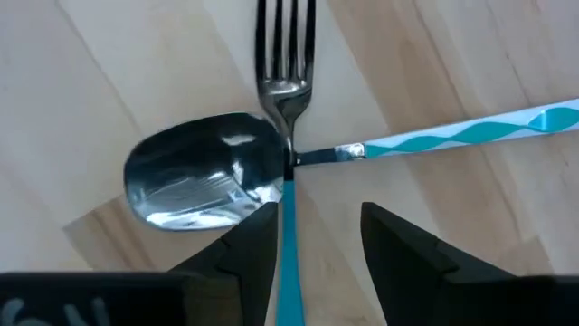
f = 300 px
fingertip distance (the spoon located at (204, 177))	45 mm
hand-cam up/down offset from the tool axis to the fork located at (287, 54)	55 mm up
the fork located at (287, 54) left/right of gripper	left
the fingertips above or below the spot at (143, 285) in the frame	above
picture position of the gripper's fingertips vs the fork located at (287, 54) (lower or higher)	lower
